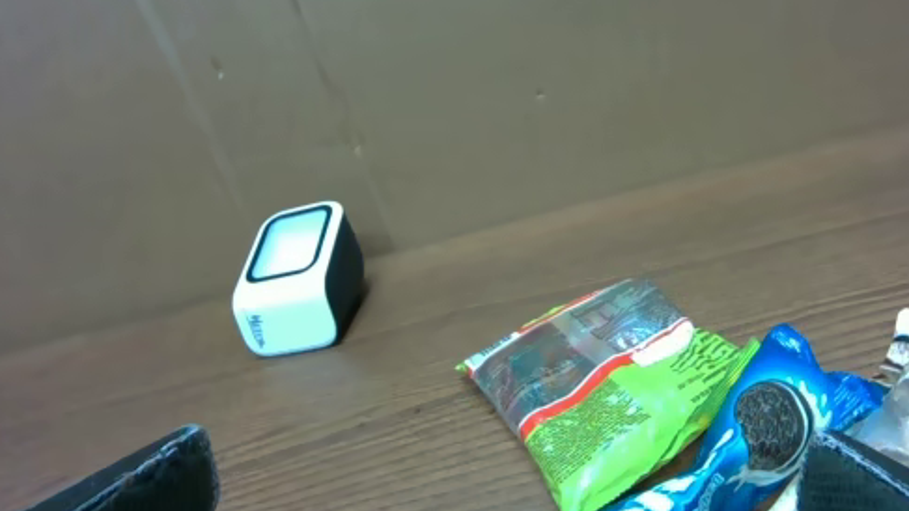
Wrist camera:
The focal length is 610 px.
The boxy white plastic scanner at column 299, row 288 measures 113 millimeters across.
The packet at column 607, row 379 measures 120 millimeters across.
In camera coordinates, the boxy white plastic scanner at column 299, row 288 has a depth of 496 millimeters.
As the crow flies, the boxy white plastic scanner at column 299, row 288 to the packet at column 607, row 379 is 278 millimeters.
